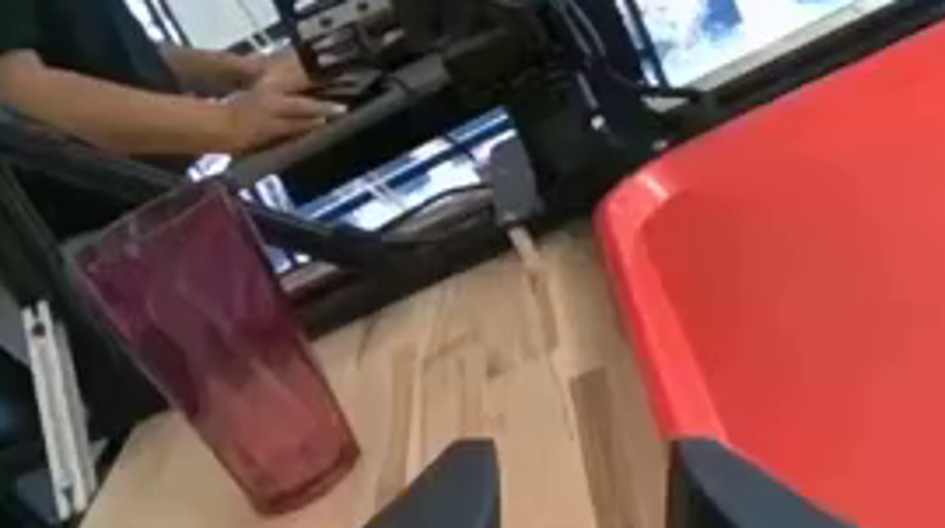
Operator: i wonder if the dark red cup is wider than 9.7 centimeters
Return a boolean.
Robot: false
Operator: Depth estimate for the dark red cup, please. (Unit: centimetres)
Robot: 52.0 centimeters
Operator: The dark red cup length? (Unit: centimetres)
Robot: 16.6 centimeters
